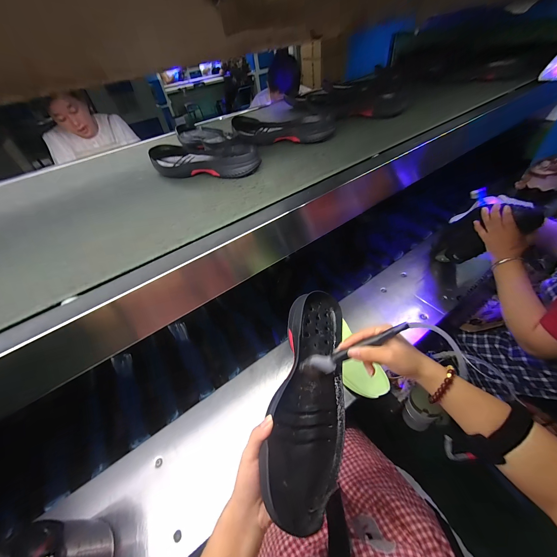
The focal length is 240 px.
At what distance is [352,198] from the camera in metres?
0.947

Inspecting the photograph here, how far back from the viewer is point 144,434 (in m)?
0.662

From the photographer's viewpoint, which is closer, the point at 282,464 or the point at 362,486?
the point at 282,464

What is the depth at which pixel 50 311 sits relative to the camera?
1.099 ft

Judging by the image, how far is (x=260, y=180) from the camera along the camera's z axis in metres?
0.551

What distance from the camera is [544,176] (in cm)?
100.8

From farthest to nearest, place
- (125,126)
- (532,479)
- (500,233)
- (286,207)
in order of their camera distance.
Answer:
(125,126) → (500,233) → (286,207) → (532,479)

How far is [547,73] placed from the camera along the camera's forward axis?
50.6 cm

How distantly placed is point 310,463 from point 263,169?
589 millimetres

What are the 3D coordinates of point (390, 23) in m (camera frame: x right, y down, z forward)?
(0.579, -1.312, 1.240)

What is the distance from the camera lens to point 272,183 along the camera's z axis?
529mm

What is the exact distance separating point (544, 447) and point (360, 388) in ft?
1.106

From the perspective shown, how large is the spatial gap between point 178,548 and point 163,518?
0.191 feet

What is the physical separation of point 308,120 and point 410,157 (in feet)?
1.173

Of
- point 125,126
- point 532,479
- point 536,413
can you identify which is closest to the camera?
point 532,479

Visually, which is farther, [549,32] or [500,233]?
[549,32]

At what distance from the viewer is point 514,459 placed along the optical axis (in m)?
0.282

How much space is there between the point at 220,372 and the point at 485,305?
98.2 cm

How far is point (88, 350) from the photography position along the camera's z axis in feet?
2.072

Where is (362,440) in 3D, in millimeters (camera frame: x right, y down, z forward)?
(203, 391, 582)

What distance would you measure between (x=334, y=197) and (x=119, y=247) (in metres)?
0.801

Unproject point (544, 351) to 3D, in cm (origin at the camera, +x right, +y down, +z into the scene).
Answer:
(57.0, 15.7, 51.6)

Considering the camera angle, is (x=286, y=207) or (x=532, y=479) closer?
(x=532, y=479)
